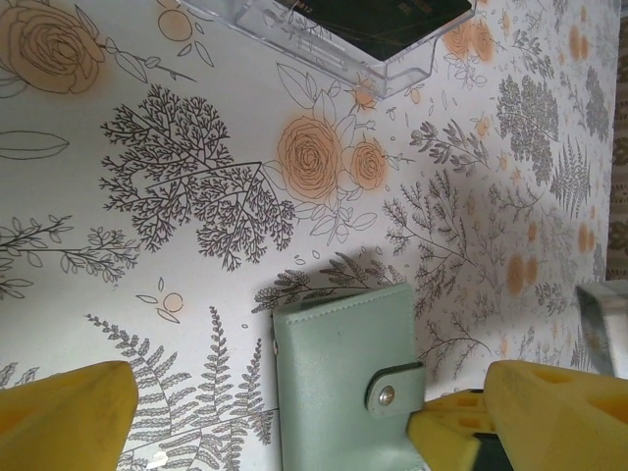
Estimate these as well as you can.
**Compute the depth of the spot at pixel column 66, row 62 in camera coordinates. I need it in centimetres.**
Estimated at 11.8 cm.

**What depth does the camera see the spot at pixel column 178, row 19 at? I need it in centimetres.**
Somewhere near 14.0 cm.

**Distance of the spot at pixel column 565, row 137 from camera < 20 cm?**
no

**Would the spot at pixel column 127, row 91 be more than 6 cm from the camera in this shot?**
yes

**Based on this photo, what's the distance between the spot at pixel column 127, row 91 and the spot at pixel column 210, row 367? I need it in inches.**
approx 4.2 in

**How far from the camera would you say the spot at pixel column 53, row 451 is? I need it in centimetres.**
Around 6.2 cm.

